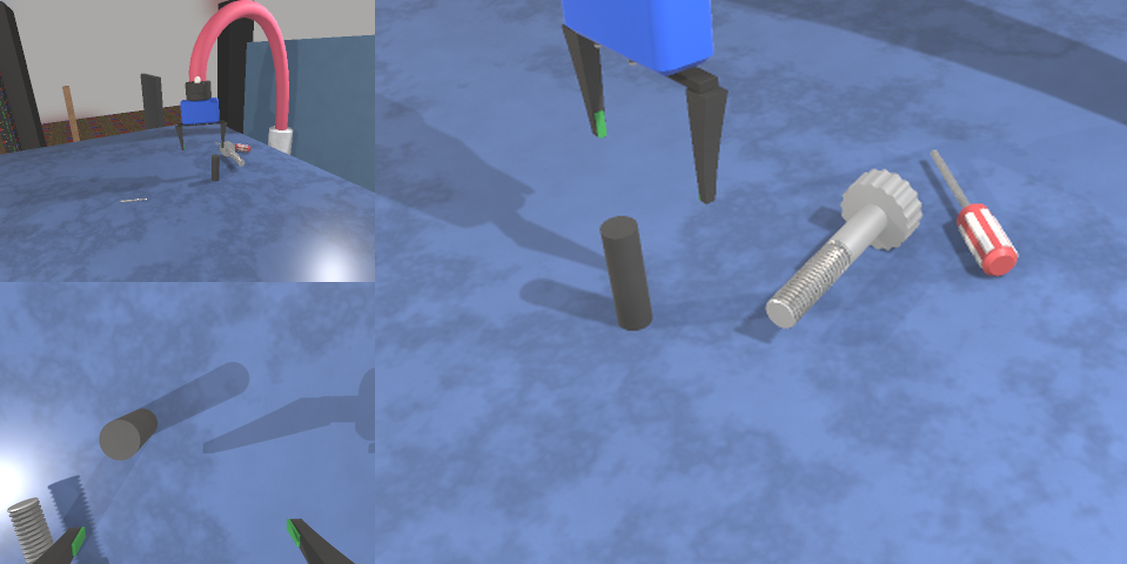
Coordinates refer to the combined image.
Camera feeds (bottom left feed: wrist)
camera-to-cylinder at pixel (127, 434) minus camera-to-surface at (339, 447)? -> My estimate is -6.5 cm.
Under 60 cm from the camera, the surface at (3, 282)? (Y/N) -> Y
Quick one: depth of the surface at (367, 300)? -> About 22.4 cm from the camera.
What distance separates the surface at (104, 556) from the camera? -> 25.4 cm.
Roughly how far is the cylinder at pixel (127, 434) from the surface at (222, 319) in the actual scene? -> Approximately 10.9 cm.
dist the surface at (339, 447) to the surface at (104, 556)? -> Around 18.7 cm, point to point.
